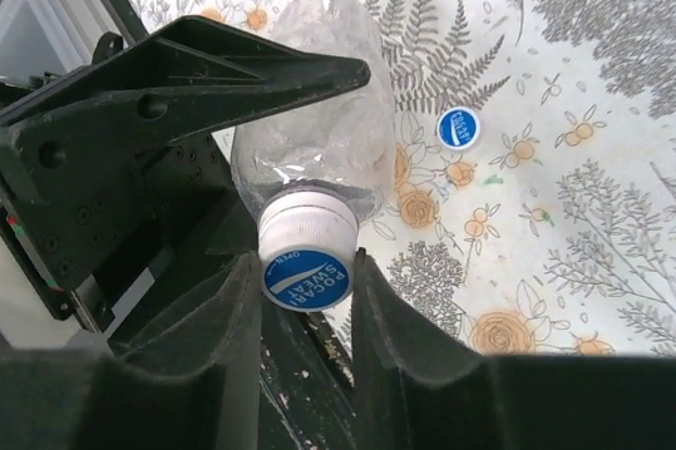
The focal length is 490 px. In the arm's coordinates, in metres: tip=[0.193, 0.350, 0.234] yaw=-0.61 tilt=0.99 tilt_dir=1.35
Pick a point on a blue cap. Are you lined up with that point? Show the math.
Blue cap: pixel (306, 278)
Where the gripper would land if it went straight down: (311, 265)
Offset right in the image ≈ 0.003 m
Offset up in the image ≈ -0.003 m
Image right, in the arm's axes = (cos(yaw), sin(yaw)) = (cos(-0.61), sin(-0.61)) = (0.820, -0.573)
Image up, in the arm's axes = (-sin(yaw), cos(yaw)) = (0.573, 0.820)
Move = offset right × image right + offset up × image up = 0.003 × (0.820, -0.573) + (-0.003) × (0.573, 0.820) = (0.001, -0.004) m
Target = tip + move = (0.193, 0.350) + (0.001, -0.004) = (0.194, 0.346) m
Length of the move = √(0.001² + (-0.004)²) = 0.004 m
Lined up (within 0.02 m)? 0.004 < 0.02, so yes
